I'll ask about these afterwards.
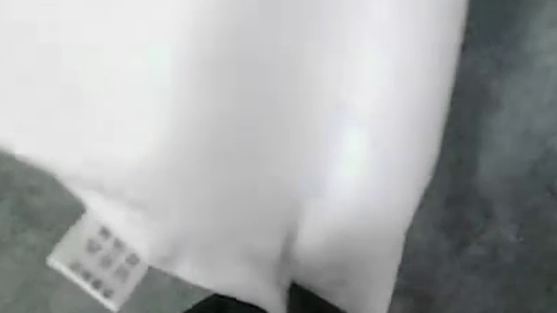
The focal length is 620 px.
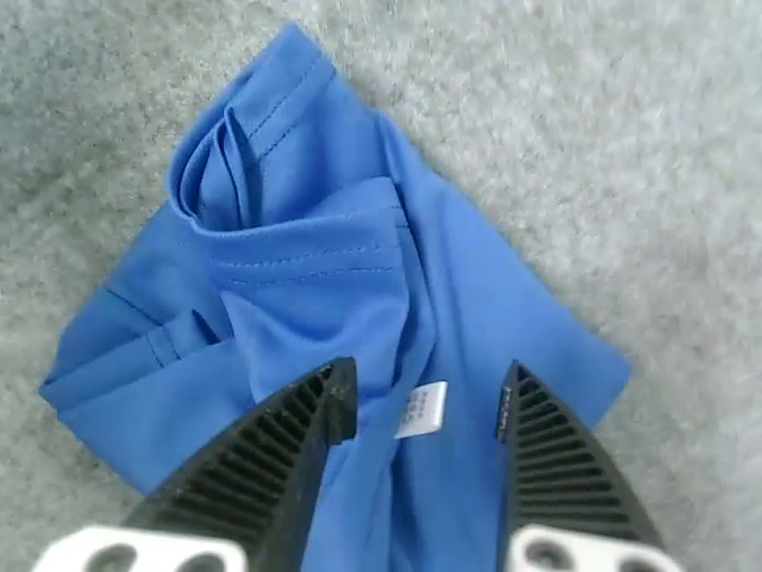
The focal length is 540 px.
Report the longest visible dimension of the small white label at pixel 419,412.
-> 1.9 cm.
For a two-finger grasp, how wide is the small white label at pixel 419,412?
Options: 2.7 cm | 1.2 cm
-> 1.2 cm
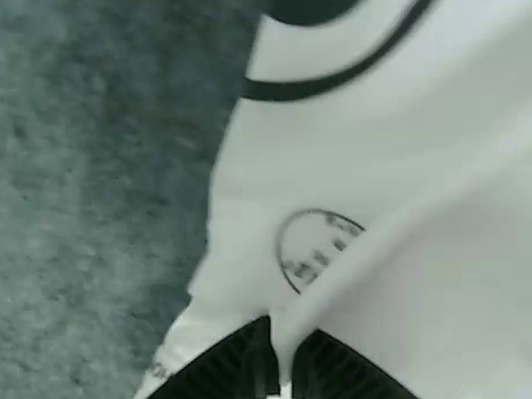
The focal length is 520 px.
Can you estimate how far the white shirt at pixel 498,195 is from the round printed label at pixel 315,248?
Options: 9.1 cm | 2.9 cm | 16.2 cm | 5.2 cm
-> 5.2 cm
